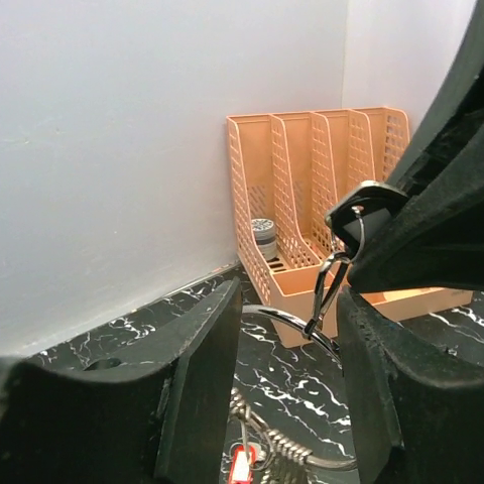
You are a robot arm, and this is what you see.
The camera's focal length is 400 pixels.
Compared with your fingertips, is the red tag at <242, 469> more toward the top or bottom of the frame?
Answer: bottom
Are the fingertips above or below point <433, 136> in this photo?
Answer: below
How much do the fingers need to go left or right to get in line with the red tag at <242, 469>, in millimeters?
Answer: left: 47 mm
